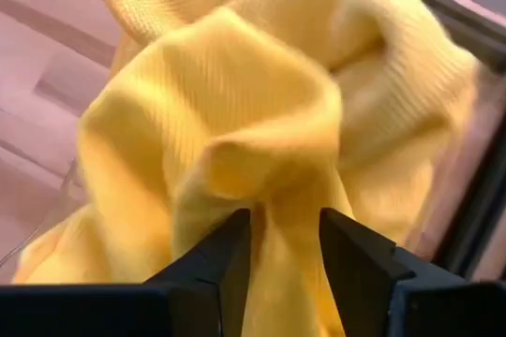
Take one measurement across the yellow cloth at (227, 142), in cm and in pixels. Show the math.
Physical span ≈ 14.0 cm
Endpoints: (88, 110), (426, 190)
Span in pixels = √((426 - 88)² + (190 - 110)²) = 347 px
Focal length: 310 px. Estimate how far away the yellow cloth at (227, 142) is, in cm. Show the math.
Depth = focal length · physical span / span in pixels = 310 · 14.0 / 347 = 12.5 cm
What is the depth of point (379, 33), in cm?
11.4
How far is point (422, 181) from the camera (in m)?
0.124
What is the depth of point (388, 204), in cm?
12.4
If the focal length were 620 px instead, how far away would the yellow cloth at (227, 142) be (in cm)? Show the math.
Depth = focal length · physical span / span in pixels = 620 · 14.0 / 347 = 25.0 cm
